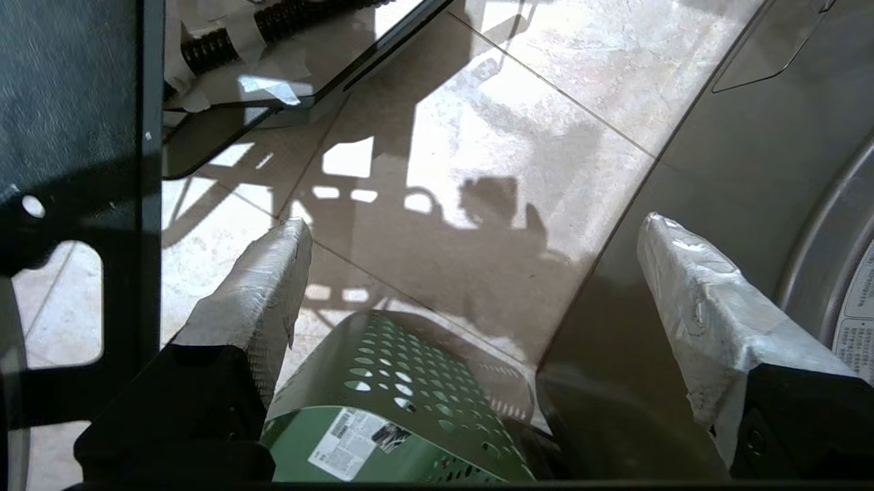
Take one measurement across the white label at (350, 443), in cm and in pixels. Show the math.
Physical size ≈ 7.3 cm
Endpoints: (328, 429), (369, 455)
Size in pixels = √((369 − 328)² + (455 − 429)²) = 49 px
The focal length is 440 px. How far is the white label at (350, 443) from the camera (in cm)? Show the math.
Distance = focal length × physical size ÷ size in pixels = 440 × 7.3 ÷ 49 = 65.6 cm
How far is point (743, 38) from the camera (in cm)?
56.1
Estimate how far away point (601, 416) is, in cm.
44.3
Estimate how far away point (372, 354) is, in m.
0.438
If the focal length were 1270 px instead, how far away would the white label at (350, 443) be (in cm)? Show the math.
Distance = focal length × physical size ÷ size in pixels = 1270 × 7.3 ÷ 49 = 189.2 cm
